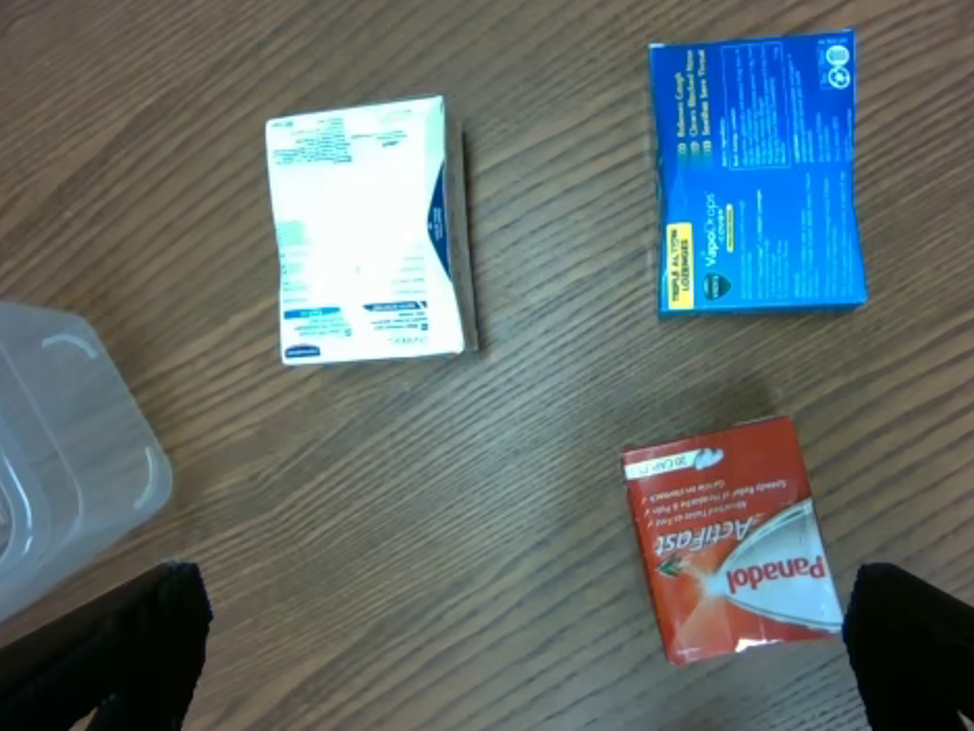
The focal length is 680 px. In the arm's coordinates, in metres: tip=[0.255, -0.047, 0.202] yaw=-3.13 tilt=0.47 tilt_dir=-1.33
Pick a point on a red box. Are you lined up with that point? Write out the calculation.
Red box: pixel (742, 588)
Going straight down, the gripper lands at: (572, 442)
Offset right in the image ≈ 0.069 m
Offset up in the image ≈ -0.054 m
Image right, in the arm's axes = (cos(yaw), sin(yaw)) = (cos(-3.13), sin(-3.13)) = (-1.000, -0.012)
Image up, in the arm's axes = (-sin(yaw), cos(yaw)) = (0.012, -1.000)
Move = offset right × image right + offset up × image up = 0.069 × (-1.000, -0.012) + (-0.054) × (0.012, -1.000) = (-0.070, 0.053) m
Target = tip + move = (0.255, -0.047) + (-0.070, 0.053) = (0.185, 0.006) m
Length of the move = √((-0.070)² + 0.053²) = 0.088 m
Lined up (within 0.02 m)? 0.088 ≥ 0.02, so no
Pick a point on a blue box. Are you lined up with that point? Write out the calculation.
Blue box: pixel (752, 96)
Going straight down, the gripper lands at: (572, 442)
Offset right in the image ≈ 0.074 m
Offset up in the image ≈ 0.145 m
Image right, in the arm's axes = (cos(yaw), sin(yaw)) = (cos(-3.13), sin(-3.13)) = (-1.000, -0.012)
Image up, in the arm's axes = (-sin(yaw), cos(yaw)) = (0.012, -1.000)
Move = offset right × image right + offset up × image up = 0.074 × (-1.000, -0.012) + 0.145 × (0.012, -1.000) = (-0.072, -0.146) m
Target = tip + move = (0.255, -0.047) + (-0.072, -0.146) = (0.183, -0.193) m
Length of the move = √((-0.072)² + (-0.146)²) = 0.163 m
Lined up (within 0.02 m)? 0.163 ≥ 0.02, so no
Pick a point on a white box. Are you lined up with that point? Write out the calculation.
White box: pixel (364, 160)
Going straight down, the gripper lands at: (572, 442)
Offset right in the image ≈ -0.088 m
Offset up in the image ≈ 0.122 m
Image right, in the arm's axes = (cos(yaw), sin(yaw)) = (cos(-3.13), sin(-3.13)) = (-1.000, -0.012)
Image up, in the arm's axes = (-sin(yaw), cos(yaw)) = (0.012, -1.000)
Move = offset right × image right + offset up × image up = -0.088 × (-1.000, -0.012) + 0.122 × (0.012, -1.000) = (0.089, -0.121) m
Target = tip + move = (0.255, -0.047) + (0.089, -0.121) = (0.344, -0.168) m
Length of the move = √(0.089² + (-0.121)²) = 0.150 m
Lined up (within 0.02 m)? 0.150 ≥ 0.02, so no
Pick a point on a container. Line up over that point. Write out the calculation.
Container: pixel (13, 464)
Going straight down, the gripper lands at: (572, 442)
Offset right in the image ≈ -0.191 m
Offset up in the image ≈ -0.002 m
Image right, in the arm's axes = (cos(yaw), sin(yaw)) = (cos(-3.13), sin(-3.13)) = (-1.000, -0.012)
Image up, in the arm's axes = (-sin(yaw), cos(yaw)) = (0.012, -1.000)
Move = offset right × image right + offset up × image up = -0.191 × (-1.000, -0.012) + (-0.002) × (0.012, -1.000) = (0.191, 0.004) m
Target = tip + move = (0.255, -0.047) + (0.191, 0.004) = (0.446, -0.043) m
Length of the move = √(0.191² + 0.004²) = 0.191 m
Already lined up (within 0.02 m)? 0.191 ≥ 0.02, so no
